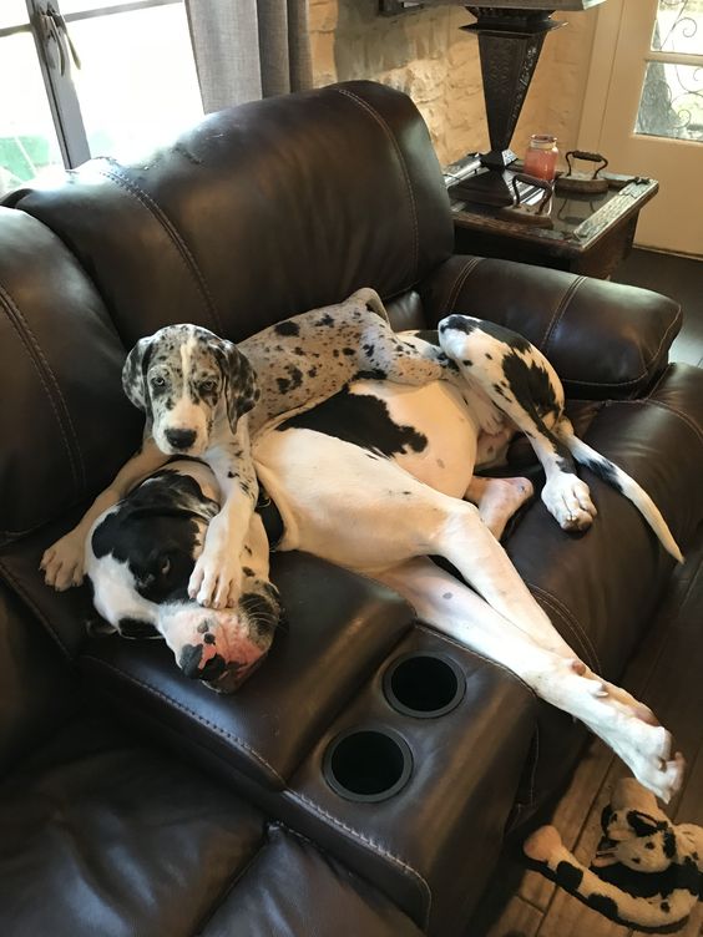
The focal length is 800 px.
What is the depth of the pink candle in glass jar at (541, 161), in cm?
264.1
